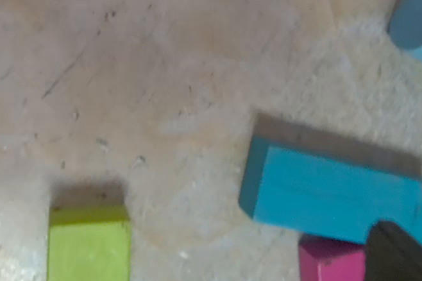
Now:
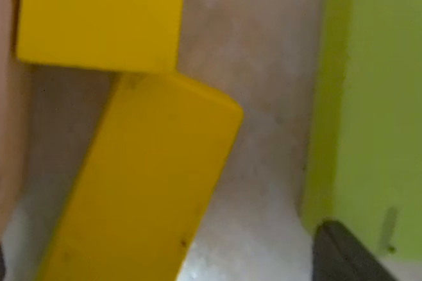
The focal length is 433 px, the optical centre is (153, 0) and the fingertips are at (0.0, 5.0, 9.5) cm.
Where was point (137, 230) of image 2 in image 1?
out of view
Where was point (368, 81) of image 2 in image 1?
out of view
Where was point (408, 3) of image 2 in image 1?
[87, 232]
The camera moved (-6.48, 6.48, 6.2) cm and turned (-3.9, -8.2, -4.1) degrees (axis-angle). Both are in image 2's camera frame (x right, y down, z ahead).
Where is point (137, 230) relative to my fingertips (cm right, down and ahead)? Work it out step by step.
In image 1: out of view, so can't triangulate
Depth by eye ~ 9.6 cm
Right of the camera ~ -0.4 cm
Down from the camera ~ 4.8 cm
From the fingertips = (right, down, depth) - fingertips = (-0.4, 4.8, 9.6) - (0.0, 5.0, 9.5) = (-0.4, -0.2, 0.1) cm
Between the fingers? yes
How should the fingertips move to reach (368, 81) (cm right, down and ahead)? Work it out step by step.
In image 1: out of view, so can't triangulate
Depth by eye ~ 10.0 cm
Right of the camera ~ 4.9 cm
Down from the camera ~ 1.7 cm
From the fingertips = (right, down, depth) - fingertips = (4.9, 1.7, 10.0) - (0.0, 5.0, 9.5) = (4.9, -3.3, 0.5) cm
Between the fingers? no
